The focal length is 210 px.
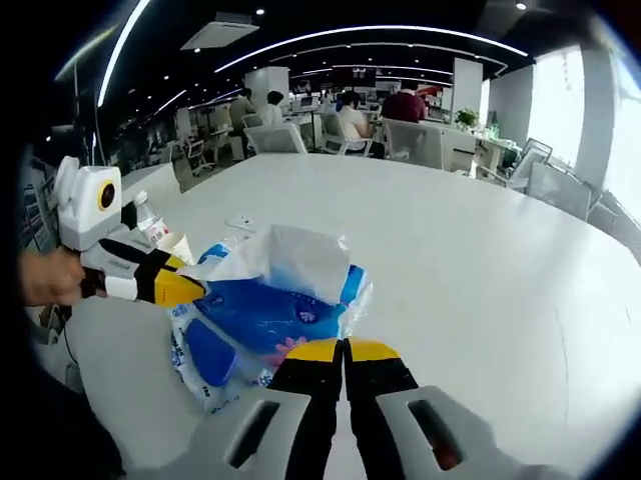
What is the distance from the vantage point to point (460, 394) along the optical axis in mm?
174

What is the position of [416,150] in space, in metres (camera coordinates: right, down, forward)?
(0.520, -0.612, 1.228)

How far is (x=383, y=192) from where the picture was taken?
58.6 centimetres

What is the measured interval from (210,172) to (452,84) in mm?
5348

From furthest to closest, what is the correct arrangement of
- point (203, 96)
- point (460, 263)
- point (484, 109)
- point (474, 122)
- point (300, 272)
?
1. point (203, 96)
2. point (484, 109)
3. point (474, 122)
4. point (460, 263)
5. point (300, 272)

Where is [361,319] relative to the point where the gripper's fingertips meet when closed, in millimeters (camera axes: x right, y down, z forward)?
(22, 49, 148)

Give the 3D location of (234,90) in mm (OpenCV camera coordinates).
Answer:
(-2585, -3881, 3846)

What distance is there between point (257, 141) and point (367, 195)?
0.891 metres

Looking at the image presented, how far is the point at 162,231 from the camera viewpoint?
1.028 feet

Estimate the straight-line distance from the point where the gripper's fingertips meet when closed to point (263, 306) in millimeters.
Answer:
65

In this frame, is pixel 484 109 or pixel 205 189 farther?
pixel 484 109

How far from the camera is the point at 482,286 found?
30.3 cm

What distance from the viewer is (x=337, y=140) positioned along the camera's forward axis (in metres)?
2.224

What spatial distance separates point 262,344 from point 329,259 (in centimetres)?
8.1

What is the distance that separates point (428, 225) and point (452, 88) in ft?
16.281

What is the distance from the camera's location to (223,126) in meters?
3.749

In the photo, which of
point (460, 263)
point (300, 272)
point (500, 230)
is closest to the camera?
point (300, 272)

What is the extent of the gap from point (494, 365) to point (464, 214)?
0.407m

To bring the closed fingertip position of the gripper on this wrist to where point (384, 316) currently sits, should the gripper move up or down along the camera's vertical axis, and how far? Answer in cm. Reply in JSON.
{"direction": "down", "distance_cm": 4.7}

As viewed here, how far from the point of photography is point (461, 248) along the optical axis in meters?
0.384

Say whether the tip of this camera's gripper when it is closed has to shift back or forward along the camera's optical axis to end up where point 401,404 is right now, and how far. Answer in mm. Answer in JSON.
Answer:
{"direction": "back", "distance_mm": 77}

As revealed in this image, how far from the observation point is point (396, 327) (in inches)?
10.36

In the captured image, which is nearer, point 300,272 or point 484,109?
point 300,272

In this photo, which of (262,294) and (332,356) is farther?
(262,294)

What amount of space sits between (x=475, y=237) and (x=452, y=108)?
4833 millimetres

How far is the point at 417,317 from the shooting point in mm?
272

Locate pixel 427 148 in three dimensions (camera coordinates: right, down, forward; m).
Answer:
(0.570, -0.602, 1.158)
